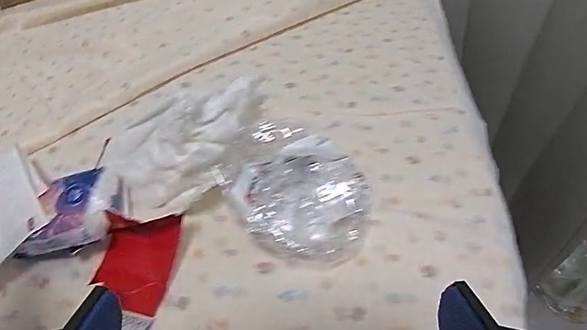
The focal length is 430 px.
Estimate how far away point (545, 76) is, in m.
0.507
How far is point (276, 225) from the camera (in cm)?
22.6
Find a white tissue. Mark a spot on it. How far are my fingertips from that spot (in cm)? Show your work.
Where the fingertips would meet: pixel (281, 286), depth: about 12.9 cm
White tissue: pixel (166, 155), depth: about 24.1 cm
Ahead = object depth - fingertip depth = 24.1 - 12.9 = 11.2 cm
Right of the fingertips: about -6.5 cm
Down from the fingertips: about -4.3 cm
Distance = sqrt(ahead^2 + right^2 + down^2) = sqrt(11.2^2 + (-6.5)^2 + (-4.3)^2) = 13.6 cm
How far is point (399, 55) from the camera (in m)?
0.389
